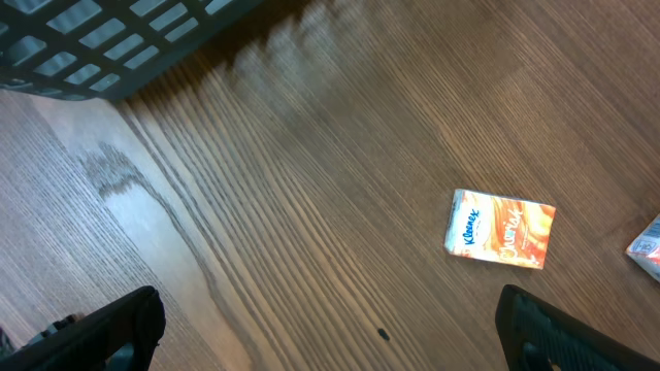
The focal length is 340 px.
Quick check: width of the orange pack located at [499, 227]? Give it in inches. 2.0 inches
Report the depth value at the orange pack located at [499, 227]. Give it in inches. 10.1 inches
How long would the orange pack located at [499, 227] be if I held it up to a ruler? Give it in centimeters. 7.4 centimeters
